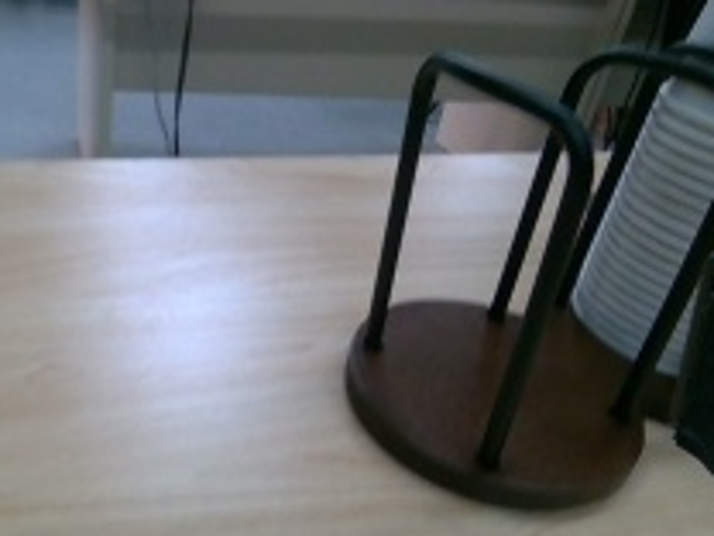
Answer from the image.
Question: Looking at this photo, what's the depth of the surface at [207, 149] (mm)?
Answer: about 2081 millimeters

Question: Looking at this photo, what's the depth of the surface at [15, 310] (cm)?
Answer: about 28.2 centimeters

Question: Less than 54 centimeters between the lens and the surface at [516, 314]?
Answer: yep

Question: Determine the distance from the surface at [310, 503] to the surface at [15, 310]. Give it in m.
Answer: about 0.143 meters

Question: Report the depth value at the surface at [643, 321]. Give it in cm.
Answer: about 31.7 centimeters

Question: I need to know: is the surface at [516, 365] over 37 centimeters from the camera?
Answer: nope

